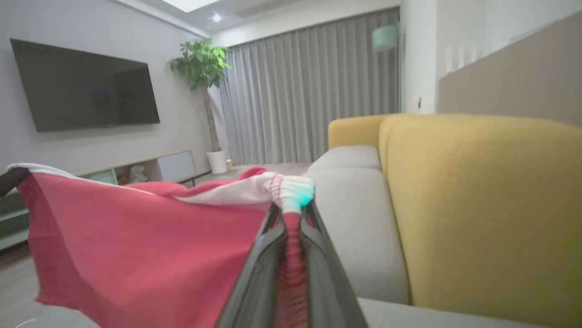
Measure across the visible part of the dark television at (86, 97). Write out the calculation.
True size: about 75.1 cm
Edges: (82, 51), (89, 129)
Apparent size = sqrt((89 - 82)^2 + (129 - 51)^2) = 78 px
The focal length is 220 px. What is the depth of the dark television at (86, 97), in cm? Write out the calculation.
Distance from the camera = focal length * true size / apparent size = 220 * 75.1 / 78 = 211.8 cm
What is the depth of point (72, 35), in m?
1.995
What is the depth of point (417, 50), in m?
1.985
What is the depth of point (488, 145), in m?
0.381
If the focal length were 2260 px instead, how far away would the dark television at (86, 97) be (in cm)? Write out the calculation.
Distance from the camera = focal length * true size / apparent size = 2260 * 75.1 / 78 = 2176.0 cm
